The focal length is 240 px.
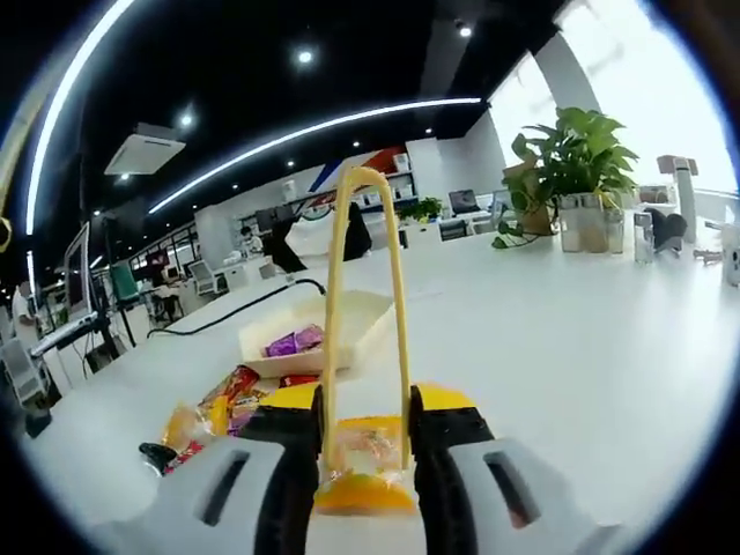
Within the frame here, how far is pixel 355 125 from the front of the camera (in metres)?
3.835

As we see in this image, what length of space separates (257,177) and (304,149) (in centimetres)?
133.0

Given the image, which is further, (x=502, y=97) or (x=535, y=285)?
(x=502, y=97)

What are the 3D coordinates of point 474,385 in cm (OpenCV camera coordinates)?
(8.1, 8.3, 15.7)

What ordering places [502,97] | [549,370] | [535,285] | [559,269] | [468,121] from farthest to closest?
1. [468,121]
2. [502,97]
3. [559,269]
4. [535,285]
5. [549,370]

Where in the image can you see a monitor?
[79,272]

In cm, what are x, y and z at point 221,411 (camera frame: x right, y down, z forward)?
(-12.3, 11.5, 15.6)

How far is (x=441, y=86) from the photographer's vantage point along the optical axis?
2.661 meters

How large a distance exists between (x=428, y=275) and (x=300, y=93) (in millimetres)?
3301

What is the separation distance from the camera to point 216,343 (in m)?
0.354

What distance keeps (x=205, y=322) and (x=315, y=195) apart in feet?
16.185

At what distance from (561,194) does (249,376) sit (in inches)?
27.30

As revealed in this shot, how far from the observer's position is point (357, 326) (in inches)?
12.11

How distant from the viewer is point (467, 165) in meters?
4.384

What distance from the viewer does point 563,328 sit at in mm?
179

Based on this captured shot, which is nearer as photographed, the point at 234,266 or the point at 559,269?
the point at 559,269

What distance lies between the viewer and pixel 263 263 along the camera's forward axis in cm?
362.5

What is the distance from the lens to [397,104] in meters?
2.872
